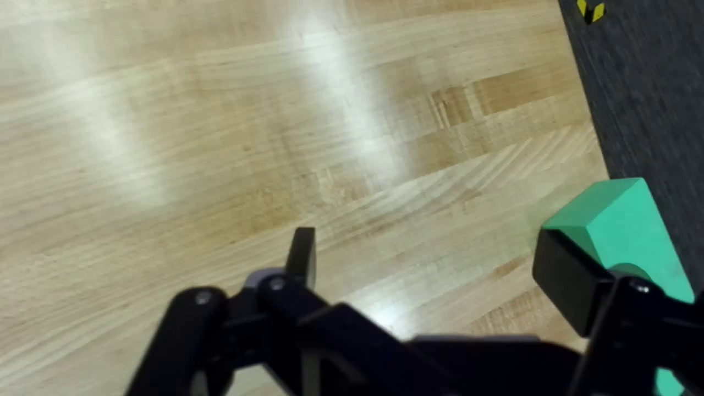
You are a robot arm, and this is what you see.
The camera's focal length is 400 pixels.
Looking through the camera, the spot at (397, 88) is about 26.9 cm away.
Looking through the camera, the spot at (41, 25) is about 19.4 cm away.
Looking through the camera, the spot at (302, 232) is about 14.6 cm away.
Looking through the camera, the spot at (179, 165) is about 21.6 cm away.
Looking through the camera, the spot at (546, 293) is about 15.0 cm away.
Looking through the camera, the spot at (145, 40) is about 21.2 cm away.
